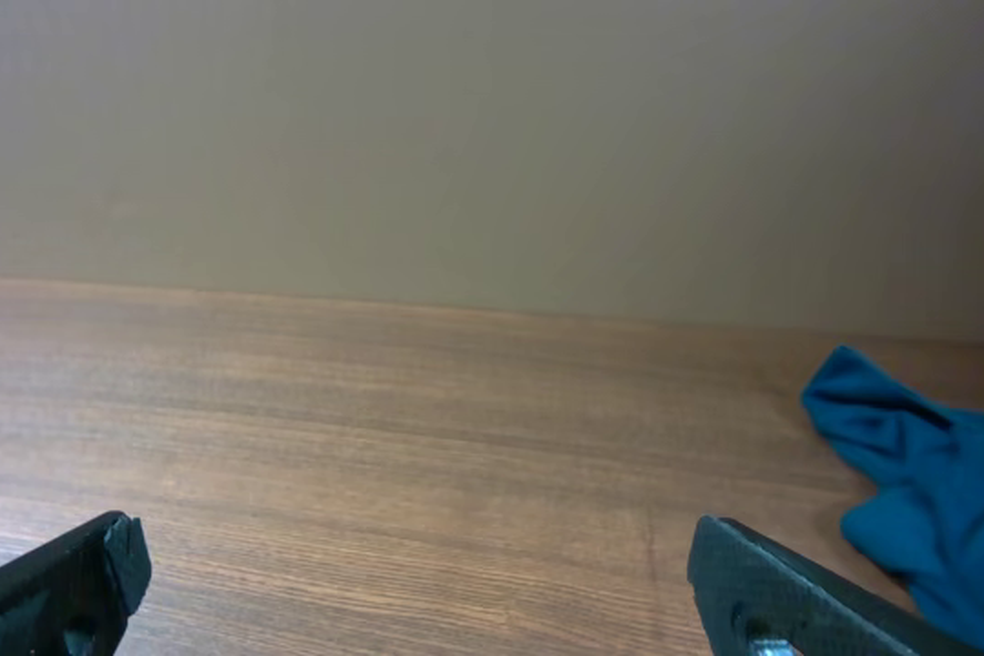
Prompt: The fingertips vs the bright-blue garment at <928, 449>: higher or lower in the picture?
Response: The fingertips are lower in the picture.

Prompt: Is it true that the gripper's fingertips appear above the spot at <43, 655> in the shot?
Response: Yes.

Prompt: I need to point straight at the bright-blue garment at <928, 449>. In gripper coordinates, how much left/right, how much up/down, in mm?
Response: Move 316 millimeters right and 150 millimeters down.

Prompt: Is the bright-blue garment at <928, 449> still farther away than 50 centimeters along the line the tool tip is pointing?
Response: No

